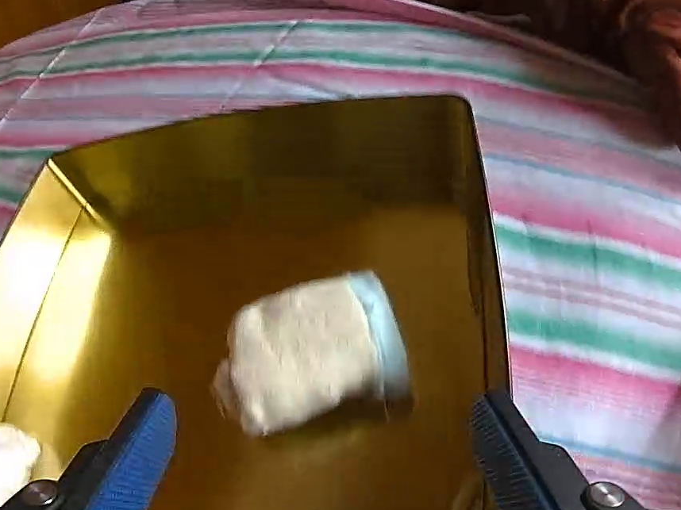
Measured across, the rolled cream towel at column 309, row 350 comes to 5cm.
